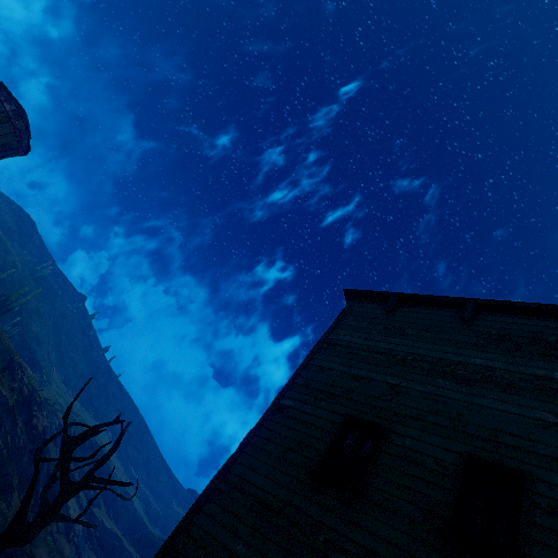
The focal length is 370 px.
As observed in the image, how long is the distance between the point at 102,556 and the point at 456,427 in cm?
4490

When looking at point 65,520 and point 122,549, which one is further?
point 122,549

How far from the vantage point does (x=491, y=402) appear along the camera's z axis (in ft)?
22.5

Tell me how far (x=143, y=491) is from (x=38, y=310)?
4632cm

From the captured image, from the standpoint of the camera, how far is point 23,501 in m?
10.8

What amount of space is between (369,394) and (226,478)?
318 centimetres

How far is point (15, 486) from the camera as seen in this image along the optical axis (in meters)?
21.1

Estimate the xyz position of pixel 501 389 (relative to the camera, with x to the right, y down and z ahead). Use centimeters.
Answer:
(390, 192, 703)

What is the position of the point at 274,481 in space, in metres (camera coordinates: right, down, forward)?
(-0.12, 3.45, 6.54)

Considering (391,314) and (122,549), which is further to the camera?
(122,549)

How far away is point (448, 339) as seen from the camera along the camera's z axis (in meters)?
8.48

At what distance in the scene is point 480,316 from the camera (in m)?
8.84

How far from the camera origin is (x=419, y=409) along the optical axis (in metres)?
7.10

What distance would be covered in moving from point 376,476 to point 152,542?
53.4 metres

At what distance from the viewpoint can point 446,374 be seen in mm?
7647

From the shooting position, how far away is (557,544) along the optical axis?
4937 millimetres

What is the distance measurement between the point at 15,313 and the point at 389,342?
56573mm

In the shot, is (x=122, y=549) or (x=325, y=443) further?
(x=122, y=549)

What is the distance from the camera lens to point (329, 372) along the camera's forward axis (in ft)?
28.1

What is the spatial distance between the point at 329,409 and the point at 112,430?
8215 cm

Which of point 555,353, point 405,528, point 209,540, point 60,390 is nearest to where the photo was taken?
point 405,528

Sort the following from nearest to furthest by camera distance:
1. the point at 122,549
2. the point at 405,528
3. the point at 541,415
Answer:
1. the point at 405,528
2. the point at 541,415
3. the point at 122,549

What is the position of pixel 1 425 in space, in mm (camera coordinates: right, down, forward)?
(-16886, 8800, 21480)
